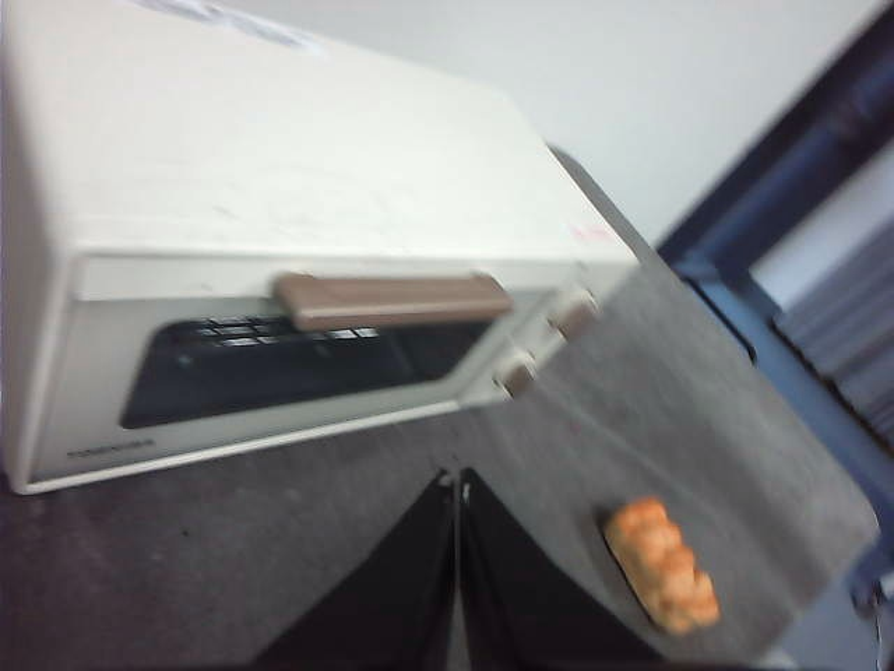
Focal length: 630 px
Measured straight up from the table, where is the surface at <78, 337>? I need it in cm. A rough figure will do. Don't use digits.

fifteen centimetres

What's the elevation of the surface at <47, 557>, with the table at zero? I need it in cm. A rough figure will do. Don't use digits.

zero centimetres

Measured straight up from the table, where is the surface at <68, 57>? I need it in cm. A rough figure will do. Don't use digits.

twenty centimetres

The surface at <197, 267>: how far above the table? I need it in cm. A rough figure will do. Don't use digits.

nineteen centimetres

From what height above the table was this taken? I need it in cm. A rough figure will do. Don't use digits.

thirty-seven centimetres

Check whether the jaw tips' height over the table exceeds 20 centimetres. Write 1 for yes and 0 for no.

1

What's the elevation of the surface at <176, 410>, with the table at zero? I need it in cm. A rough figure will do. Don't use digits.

seven centimetres

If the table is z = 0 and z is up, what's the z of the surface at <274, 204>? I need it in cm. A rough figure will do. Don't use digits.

twenty centimetres

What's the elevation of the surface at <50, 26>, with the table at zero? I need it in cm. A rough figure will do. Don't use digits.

twenty centimetres

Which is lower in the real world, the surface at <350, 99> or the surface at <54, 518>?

the surface at <54, 518>

